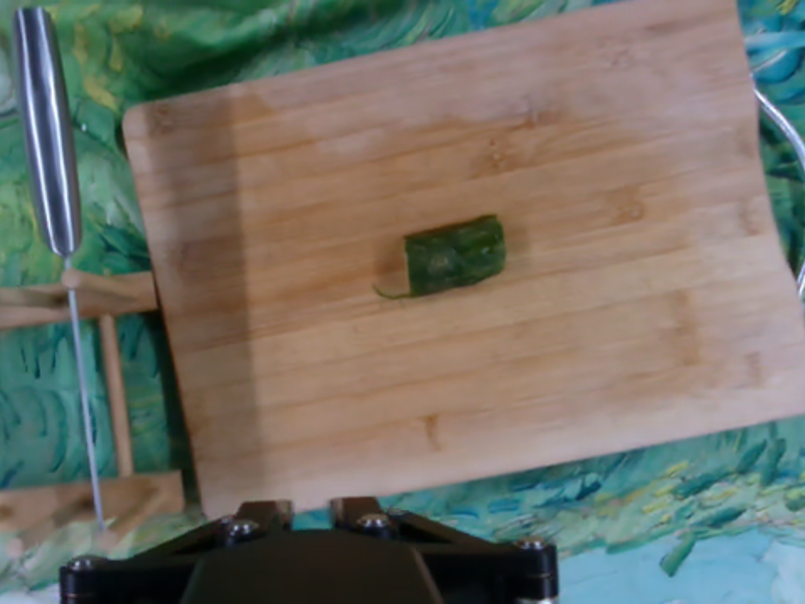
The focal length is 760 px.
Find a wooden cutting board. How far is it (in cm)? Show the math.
Position in the image: (567, 123)
Edges: (167, 321), (767, 196)
Size in the image = sqrt((767 - 167)^2 + (321 - 196)^2) = 613 px
Physical size ≈ 32.9 cm
Depth = focal length * physical size / size in the image = 760 * 32.9 / 613 = 40.8 cm
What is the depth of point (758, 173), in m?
0.404
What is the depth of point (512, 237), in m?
0.409
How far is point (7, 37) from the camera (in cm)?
40.5
